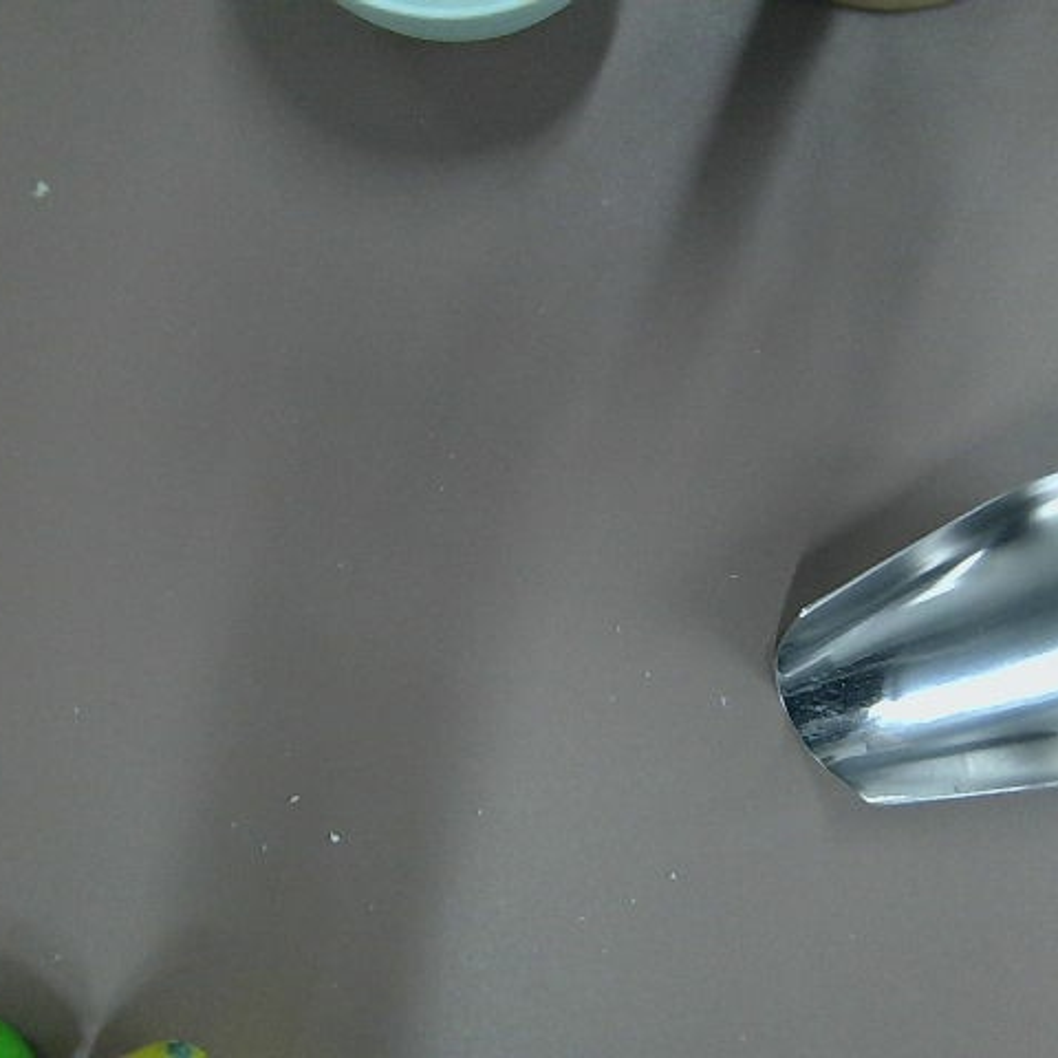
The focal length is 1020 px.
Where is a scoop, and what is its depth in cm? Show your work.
Pixel: (1043, 644)
Endpoints: (995, 499), (1030, 788)
Size in pixels = sqrt((1030 - 995)**2 + (788 - 499)**2) = 291 px
Physical size ~ 9.7 cm
Depth = focal length * physical size / size in pixels = 1020 * 9.7 / 291 = 34.0 cm
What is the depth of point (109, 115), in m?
0.353
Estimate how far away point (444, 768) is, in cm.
35.5
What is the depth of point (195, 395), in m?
0.354
